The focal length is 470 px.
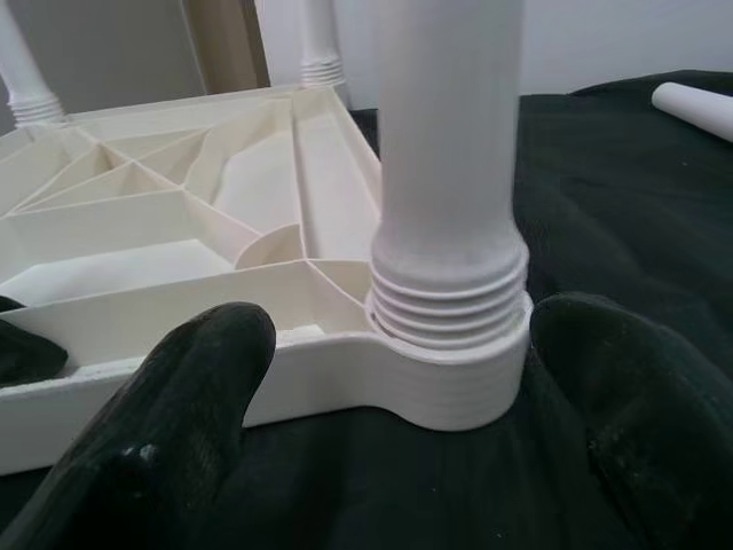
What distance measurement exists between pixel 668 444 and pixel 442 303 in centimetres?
7.0

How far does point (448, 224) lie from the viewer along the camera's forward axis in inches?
4.75

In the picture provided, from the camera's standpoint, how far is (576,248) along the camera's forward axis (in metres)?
0.245

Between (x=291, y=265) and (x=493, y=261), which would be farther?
(x=291, y=265)

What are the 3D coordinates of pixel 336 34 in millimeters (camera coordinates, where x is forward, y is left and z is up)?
(505, 34, 257)

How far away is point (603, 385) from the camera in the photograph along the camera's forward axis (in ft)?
0.245

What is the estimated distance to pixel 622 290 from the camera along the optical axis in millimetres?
214

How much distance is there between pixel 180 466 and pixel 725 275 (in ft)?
0.809

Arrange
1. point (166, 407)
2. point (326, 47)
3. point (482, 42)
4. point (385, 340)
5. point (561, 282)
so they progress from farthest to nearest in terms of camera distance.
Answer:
point (326, 47) > point (561, 282) > point (385, 340) > point (482, 42) > point (166, 407)

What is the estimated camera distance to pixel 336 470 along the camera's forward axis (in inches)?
5.76

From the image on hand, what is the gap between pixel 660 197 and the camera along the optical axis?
29.3 cm

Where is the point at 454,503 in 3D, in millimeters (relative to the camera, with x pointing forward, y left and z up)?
(133, -25, -68)

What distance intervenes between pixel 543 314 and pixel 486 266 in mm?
32

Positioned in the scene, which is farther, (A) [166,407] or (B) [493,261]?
(B) [493,261]

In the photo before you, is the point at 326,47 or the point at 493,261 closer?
the point at 493,261

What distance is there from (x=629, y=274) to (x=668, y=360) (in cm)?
17.7

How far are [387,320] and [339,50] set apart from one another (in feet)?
1.485

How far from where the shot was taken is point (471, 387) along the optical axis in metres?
0.139

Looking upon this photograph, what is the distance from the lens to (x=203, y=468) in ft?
0.215

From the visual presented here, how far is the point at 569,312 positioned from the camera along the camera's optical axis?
0.287 feet

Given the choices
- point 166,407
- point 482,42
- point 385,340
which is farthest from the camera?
point 385,340

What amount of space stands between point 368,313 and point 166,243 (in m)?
0.165

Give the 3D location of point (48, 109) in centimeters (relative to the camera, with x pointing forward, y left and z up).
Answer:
(40.7, 28.2, 14.2)
